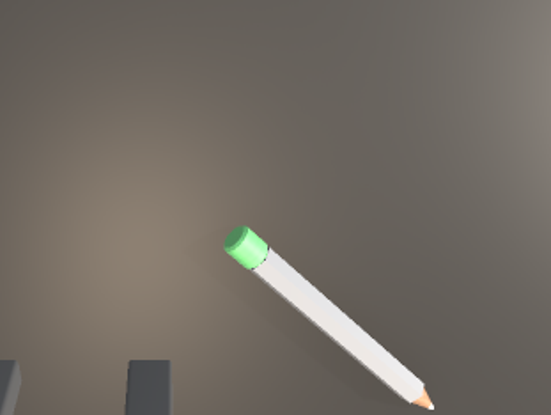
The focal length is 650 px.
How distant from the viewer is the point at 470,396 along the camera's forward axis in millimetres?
277

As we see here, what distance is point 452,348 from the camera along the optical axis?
26.2 centimetres

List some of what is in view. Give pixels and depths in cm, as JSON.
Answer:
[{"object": "pencil", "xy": [323, 314], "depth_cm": 23.2}]

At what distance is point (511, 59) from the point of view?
207 mm

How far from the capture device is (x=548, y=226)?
23.9 cm

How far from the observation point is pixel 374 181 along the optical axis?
0.722ft

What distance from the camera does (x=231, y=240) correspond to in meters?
0.216

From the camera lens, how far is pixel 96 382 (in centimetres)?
24.6

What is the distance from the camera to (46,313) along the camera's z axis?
226mm
